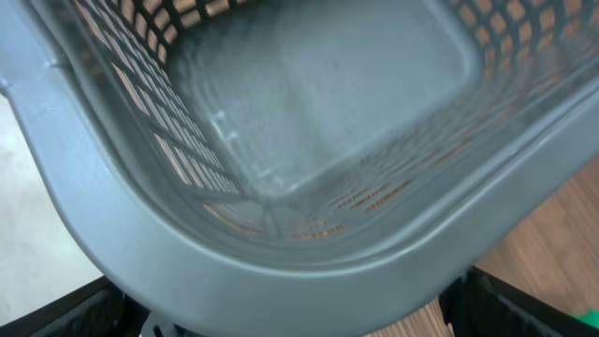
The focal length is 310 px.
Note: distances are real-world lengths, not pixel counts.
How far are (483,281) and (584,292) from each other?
1.537ft

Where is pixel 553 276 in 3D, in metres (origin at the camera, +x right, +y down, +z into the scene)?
(0.330, 0.139, 0.391)

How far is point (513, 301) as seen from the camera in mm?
68

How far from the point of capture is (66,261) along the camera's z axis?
1.027 feet

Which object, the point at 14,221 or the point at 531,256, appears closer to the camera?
the point at 14,221

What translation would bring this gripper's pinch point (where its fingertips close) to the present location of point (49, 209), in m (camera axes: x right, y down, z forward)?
(-0.266, 0.008, 0.224)

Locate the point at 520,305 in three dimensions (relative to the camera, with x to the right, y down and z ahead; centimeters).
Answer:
(4.8, 3.0, 6.6)

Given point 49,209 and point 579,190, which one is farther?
point 579,190

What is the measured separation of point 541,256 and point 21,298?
60.4 cm

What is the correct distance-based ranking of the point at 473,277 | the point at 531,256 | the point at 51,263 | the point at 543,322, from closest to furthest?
the point at 543,322, the point at 473,277, the point at 51,263, the point at 531,256

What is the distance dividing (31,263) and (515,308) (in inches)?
16.12

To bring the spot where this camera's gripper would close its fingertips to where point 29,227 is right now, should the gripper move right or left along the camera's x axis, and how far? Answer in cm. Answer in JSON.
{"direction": "left", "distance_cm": 28.2}

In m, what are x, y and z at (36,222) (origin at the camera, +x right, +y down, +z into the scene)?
(-0.277, 0.055, 0.316)

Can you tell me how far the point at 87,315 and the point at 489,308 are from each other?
3.79 inches

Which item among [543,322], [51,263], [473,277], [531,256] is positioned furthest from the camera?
[531,256]

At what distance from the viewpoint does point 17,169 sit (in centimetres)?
32.1

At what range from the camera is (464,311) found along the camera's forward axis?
87mm

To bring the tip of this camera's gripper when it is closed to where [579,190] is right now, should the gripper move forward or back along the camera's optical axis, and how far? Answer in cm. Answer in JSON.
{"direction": "forward", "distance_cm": 32.7}

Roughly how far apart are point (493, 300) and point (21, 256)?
0.411 meters

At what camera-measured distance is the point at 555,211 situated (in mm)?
411

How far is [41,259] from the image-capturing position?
1.018ft

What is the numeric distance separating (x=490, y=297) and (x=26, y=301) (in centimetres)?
40.7

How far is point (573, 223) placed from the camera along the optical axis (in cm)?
41.0

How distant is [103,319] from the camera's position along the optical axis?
7.5cm

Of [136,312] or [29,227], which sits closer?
[136,312]

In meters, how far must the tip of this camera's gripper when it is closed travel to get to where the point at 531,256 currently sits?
0.432

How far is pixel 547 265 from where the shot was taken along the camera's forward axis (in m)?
0.393
